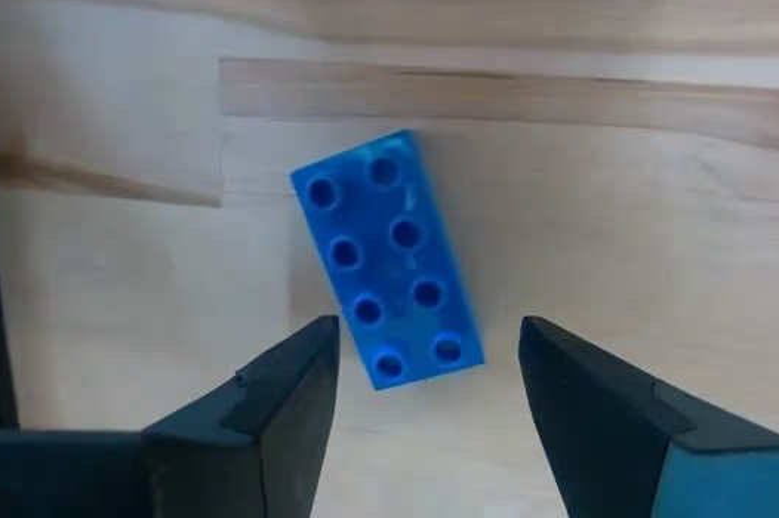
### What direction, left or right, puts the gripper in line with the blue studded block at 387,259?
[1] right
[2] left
2

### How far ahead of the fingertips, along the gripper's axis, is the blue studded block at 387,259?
1.6 cm

